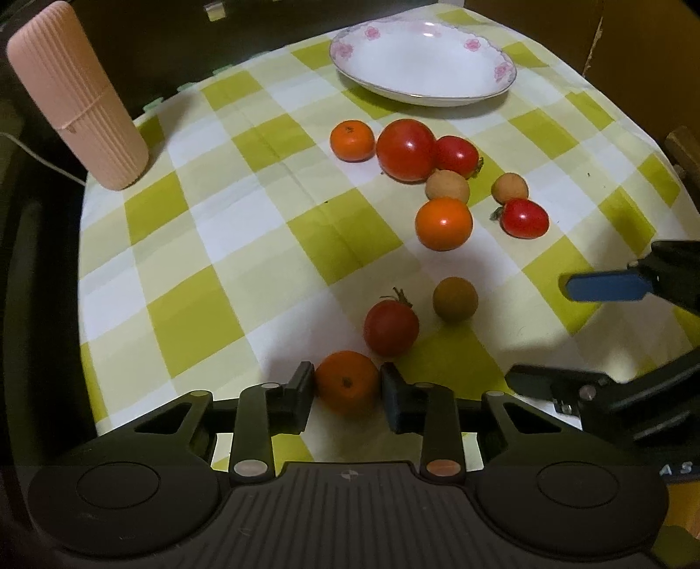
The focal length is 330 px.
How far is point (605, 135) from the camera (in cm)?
23.6
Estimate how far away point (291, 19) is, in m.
0.28
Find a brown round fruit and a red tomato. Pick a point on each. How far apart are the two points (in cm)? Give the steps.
Brown round fruit: pixel (454, 300), depth ≈ 16.4 cm
Red tomato: pixel (390, 321), depth ≈ 15.8 cm
Offset in the image plane ≈ 3.6 cm
Depth offset = 16.4 − 15.8 = 0.6 cm
Distance = √(offset in the image plane² + depth offset²) = √(3.6² + 0.6²) = 3.6 cm
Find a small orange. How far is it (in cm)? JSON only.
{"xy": [346, 381], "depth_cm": 14.1}
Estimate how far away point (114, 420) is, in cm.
15.7
